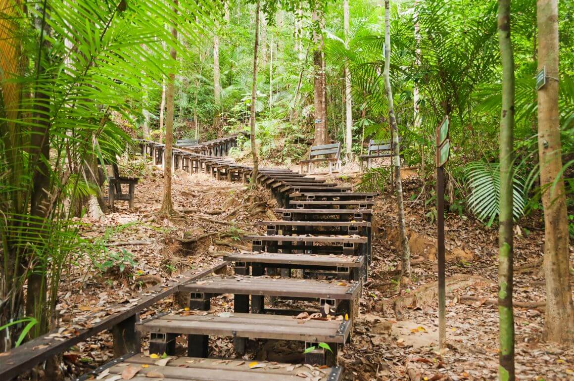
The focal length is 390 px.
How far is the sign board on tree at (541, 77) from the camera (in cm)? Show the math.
Edges: (543, 66), (536, 90)
True span ≈ 17.2 cm
Span in pixels = √((543 - 536)² + (90 - 66)²) = 25 px
Depth = focal length · true span / span in pixels = 390 · 17.2 / 25 = 268.3 cm
